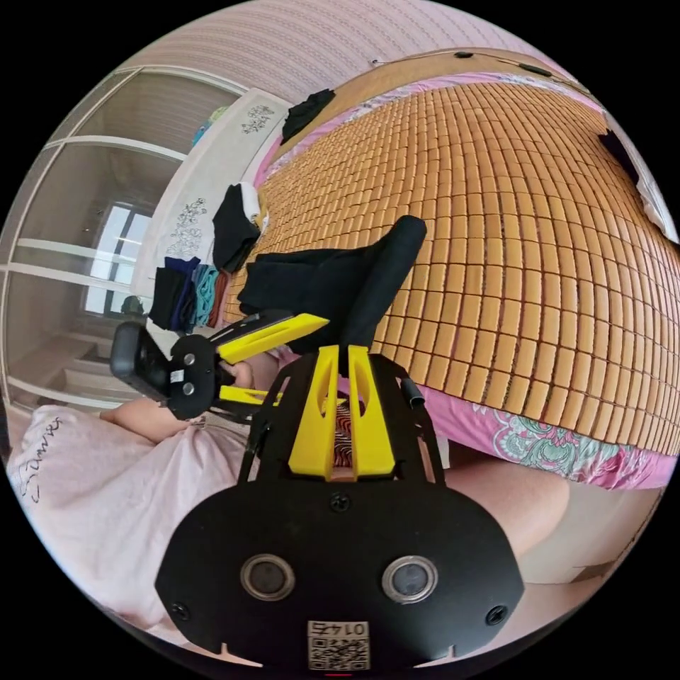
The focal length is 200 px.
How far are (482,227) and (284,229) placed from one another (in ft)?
2.00

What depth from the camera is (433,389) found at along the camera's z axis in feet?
0.84

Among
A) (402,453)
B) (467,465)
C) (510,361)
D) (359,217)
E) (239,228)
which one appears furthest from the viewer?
(239,228)

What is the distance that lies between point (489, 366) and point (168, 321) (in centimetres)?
114.3

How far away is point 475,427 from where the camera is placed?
221 mm

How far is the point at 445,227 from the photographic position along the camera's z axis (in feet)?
0.85

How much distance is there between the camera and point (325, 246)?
1.437 ft

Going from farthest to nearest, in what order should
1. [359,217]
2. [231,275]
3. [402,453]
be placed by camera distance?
[231,275]
[359,217]
[402,453]

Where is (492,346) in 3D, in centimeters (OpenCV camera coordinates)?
(18.9, -0.1, 20.7)

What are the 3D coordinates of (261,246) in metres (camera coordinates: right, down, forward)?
(-0.333, -0.415, 0.722)

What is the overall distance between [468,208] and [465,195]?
34 millimetres

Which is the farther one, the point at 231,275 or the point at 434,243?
the point at 231,275

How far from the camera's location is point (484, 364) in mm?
211

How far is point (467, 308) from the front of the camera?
0.23 metres

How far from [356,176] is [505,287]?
462mm

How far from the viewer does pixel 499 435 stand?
197 millimetres

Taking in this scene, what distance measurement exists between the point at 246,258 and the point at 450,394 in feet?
3.10

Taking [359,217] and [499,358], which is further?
[359,217]

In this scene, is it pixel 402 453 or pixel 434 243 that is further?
pixel 434 243

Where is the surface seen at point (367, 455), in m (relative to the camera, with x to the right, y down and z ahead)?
(0.009, 0.037, 0.062)

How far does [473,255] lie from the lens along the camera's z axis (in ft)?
0.75

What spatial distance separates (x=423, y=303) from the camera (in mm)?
279

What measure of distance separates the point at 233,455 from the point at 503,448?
17.46 inches
